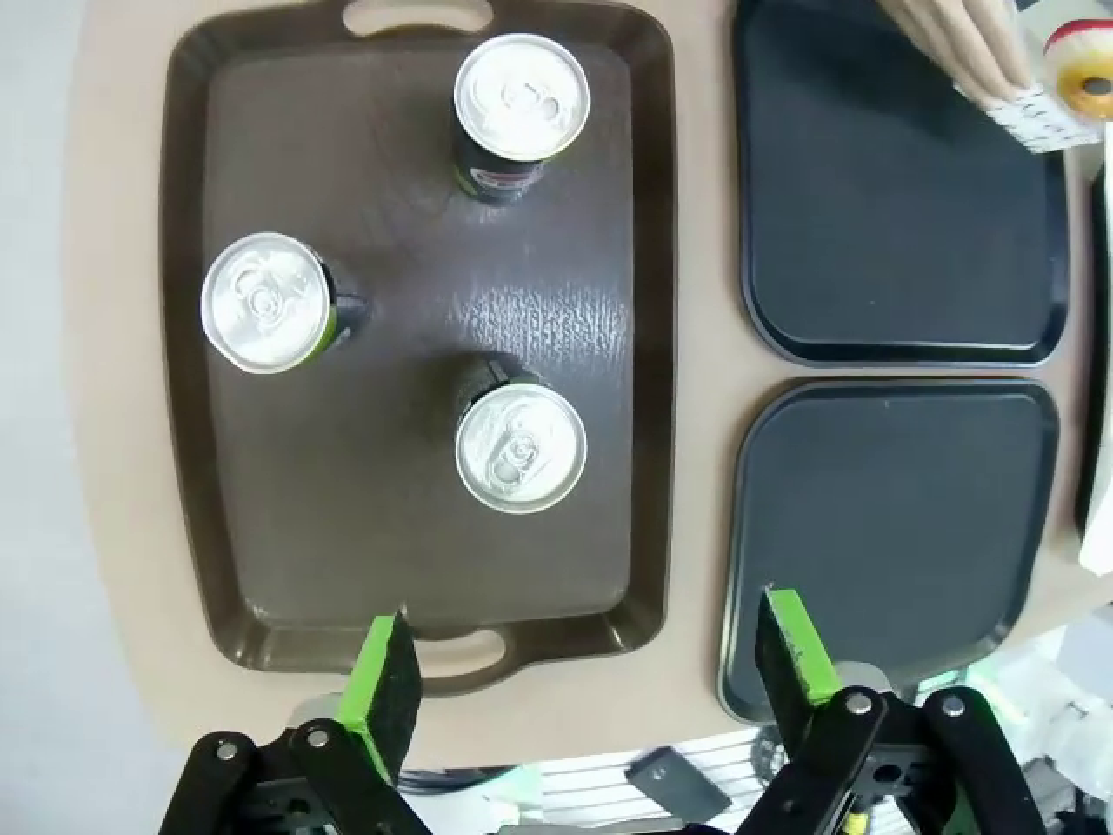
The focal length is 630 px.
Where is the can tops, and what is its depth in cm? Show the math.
Pixel: (519, 446)
Endpoints: (454, 448), (586, 448)
Size in pixels = 586 − 454 = 132 px
Actual size ≈ 5.2 cm
Distance from the camera = focal length × actual size ÷ size in pixels = 630 × 5.2 ÷ 132 = 24.8 cm
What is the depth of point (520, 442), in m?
0.241
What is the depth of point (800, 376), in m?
0.393
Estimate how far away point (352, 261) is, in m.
0.320
